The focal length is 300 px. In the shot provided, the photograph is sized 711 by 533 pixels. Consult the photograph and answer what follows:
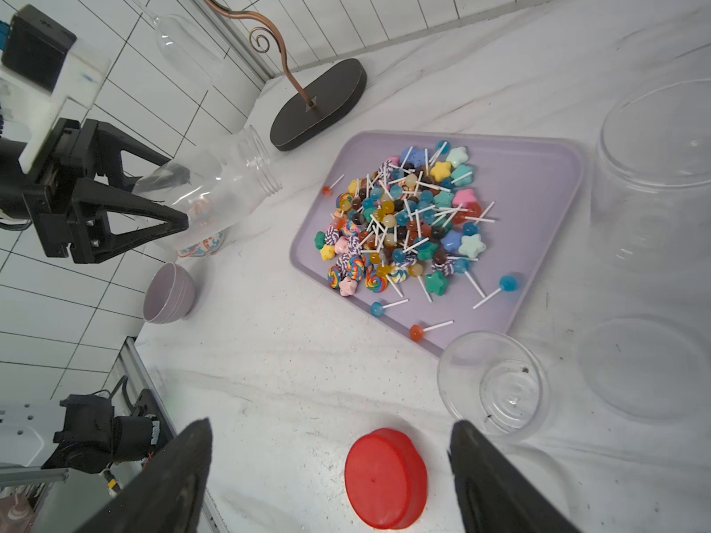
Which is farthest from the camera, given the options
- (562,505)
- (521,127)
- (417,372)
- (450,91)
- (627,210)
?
(450,91)

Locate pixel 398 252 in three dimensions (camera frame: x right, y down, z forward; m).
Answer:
(0.046, -0.015, 0.336)

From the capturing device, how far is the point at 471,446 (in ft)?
0.290

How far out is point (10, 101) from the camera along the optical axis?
6.85 inches

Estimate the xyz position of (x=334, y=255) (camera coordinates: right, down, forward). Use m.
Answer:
(-0.031, -0.014, 0.408)

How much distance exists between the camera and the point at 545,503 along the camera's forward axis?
0.068 m

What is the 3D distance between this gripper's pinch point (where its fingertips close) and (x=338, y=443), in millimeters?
257

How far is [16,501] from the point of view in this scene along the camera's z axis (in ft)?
2.085

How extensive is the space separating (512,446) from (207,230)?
0.310 metres

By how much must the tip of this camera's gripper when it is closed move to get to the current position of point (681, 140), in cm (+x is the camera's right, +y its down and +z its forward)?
(17.3, -11.0, 7.2)

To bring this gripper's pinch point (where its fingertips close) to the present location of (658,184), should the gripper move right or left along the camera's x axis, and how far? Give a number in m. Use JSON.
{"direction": "right", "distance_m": 0.160}

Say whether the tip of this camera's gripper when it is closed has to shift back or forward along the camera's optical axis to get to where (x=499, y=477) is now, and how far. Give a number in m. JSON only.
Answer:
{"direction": "back", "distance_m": 0.019}

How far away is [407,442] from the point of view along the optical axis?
10.96 inches

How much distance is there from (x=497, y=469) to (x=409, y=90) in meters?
0.478

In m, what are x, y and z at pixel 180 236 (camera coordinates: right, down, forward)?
(-0.163, -0.026, 0.262)

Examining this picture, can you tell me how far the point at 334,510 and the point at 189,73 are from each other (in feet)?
2.001

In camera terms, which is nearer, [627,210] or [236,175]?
[627,210]

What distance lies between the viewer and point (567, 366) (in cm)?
24.7

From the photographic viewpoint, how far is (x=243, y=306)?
48.7 centimetres

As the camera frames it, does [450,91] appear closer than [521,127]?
No

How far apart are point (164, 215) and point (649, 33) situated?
1.534ft

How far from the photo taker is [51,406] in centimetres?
36.9

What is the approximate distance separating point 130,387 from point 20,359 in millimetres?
216

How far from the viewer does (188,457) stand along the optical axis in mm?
73

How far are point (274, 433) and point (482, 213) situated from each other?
0.342 meters

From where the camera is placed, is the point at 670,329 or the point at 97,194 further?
the point at 670,329

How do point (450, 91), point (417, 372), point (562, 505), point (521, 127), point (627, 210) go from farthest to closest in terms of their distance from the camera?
point (450, 91), point (521, 127), point (417, 372), point (562, 505), point (627, 210)
